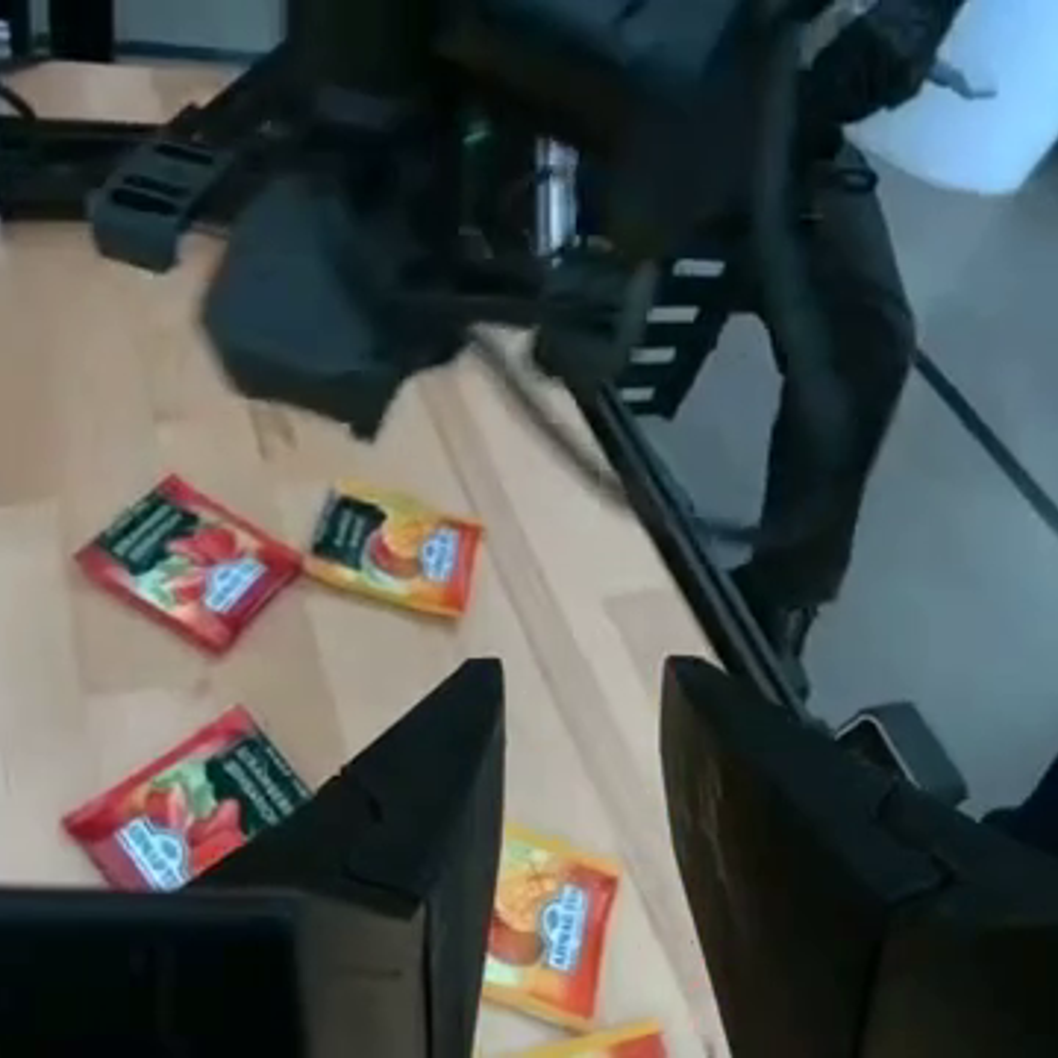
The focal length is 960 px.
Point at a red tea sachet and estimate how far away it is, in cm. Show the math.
Position in the image: (180, 556)
Endpoints: (117, 518), (259, 606)
Size in the image = √((259 − 117)² + (606 − 518)²) = 167 px
Real size ≈ 7.5 cm
Depth = focal length × real size ÷ size in the image = 960 × 7.5 ÷ 167 = 43.1 cm
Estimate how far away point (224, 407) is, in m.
0.476
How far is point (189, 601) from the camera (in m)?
0.397
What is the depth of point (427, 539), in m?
0.450
